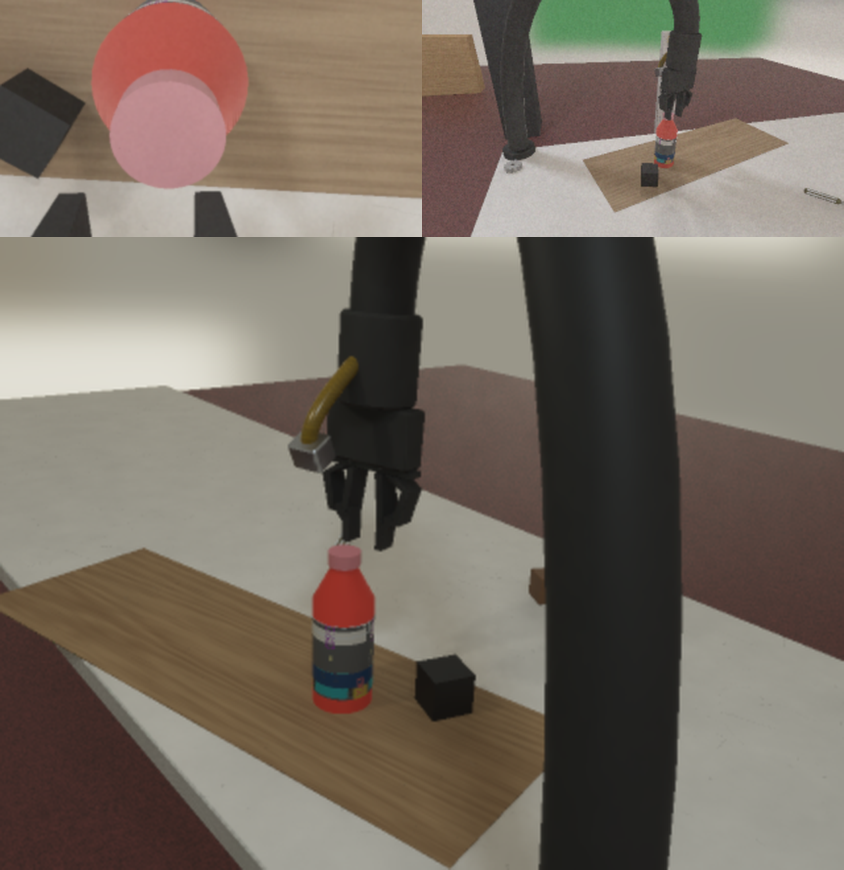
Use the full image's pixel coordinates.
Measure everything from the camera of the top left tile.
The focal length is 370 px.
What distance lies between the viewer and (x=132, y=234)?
0.29 metres

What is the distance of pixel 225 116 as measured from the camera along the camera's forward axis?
4.90 inches

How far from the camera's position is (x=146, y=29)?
122 millimetres

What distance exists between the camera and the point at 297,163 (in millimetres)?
280

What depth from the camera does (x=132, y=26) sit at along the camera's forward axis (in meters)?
0.13

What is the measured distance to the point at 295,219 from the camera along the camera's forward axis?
300 millimetres

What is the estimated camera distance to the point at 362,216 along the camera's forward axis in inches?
11.97

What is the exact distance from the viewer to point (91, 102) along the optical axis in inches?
9.84

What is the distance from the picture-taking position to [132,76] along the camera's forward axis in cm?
11.1
